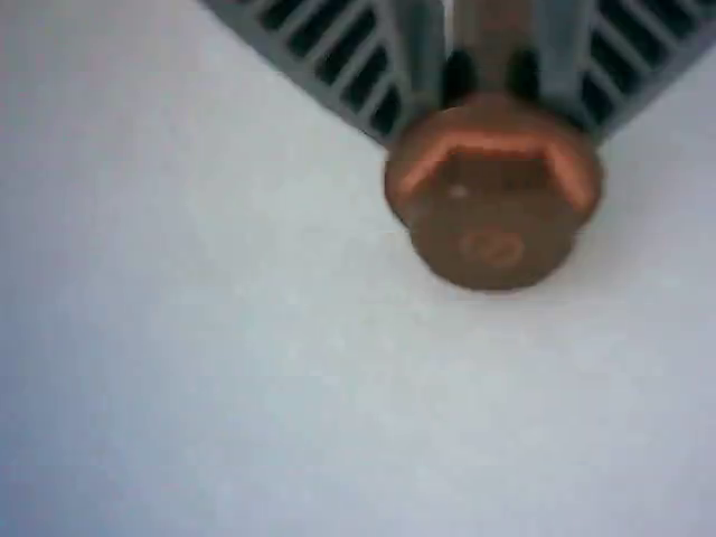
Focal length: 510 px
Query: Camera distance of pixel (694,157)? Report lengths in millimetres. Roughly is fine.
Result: 127 mm
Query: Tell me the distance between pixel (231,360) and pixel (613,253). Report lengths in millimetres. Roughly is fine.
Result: 106 mm
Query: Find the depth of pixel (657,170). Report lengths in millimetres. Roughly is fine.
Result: 126 mm
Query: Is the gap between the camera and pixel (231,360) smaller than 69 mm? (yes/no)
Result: no
